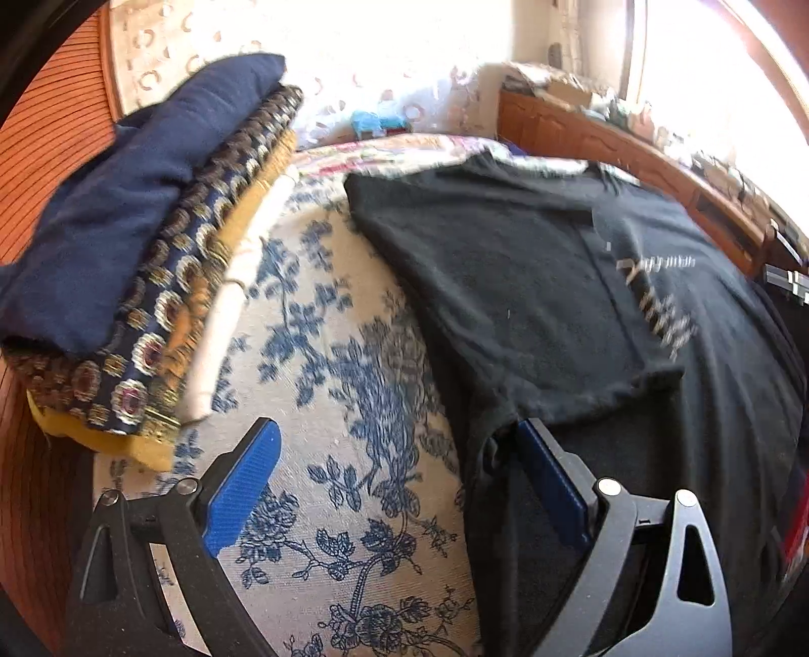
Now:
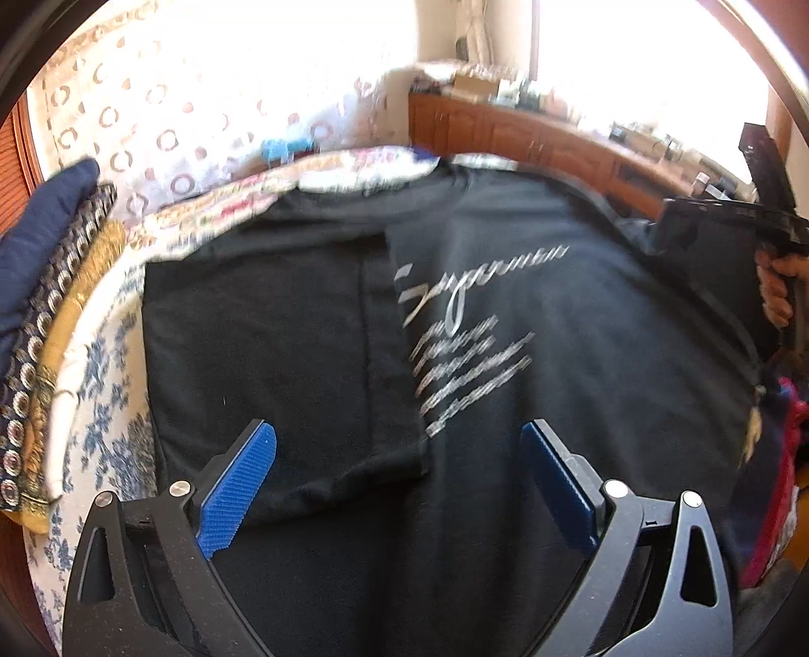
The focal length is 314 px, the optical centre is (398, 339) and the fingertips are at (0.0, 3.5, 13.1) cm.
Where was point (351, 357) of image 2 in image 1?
[601, 298]
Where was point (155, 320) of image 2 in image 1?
[392, 228]
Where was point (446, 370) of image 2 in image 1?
[664, 322]
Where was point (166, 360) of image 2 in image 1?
[427, 267]
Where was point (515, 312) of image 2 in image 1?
[680, 295]
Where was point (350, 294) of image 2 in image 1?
[580, 252]
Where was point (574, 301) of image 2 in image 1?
[707, 299]
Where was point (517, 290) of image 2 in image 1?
[677, 281]
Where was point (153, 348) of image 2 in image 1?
[408, 252]
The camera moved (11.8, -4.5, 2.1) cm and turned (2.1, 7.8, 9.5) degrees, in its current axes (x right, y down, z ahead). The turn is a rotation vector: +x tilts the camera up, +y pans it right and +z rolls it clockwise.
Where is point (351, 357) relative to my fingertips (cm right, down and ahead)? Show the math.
In image 1: (601, 298)
Lens distortion: too large to triangulate
Depth by eye ≈ 15.5 cm
Right of the camera = (x − centre x) × depth ÷ focal length = (351 − 398) × 15.5 ÷ 314 = -2.3 cm
Down from the camera = (y − centre y) × depth ÷ focal length = (357 − 339) × 15.5 ÷ 314 = 0.9 cm
Offset = (right, down, depth) − fingertips = (-2.3, 0.9, 15.5) − (0.0, 3.5, 13.1) = (-2.3, -2.6, 2.4) cm
Between the fingers? no
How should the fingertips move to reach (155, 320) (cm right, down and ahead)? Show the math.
In image 1: (392, 228)
Lens distortion: too large to triangulate
Depth by eye ≈ 16.1 cm
Right of the camera ≈ -16.1 cm
Down from the camera ≈ -1.2 cm
Offset = (right, down, depth) − fingertips = (-16.1, -1.2, 16.1) − (0.0, 3.5, 13.1) = (-16.1, -4.7, 3.0) cm
Between the fingers? no
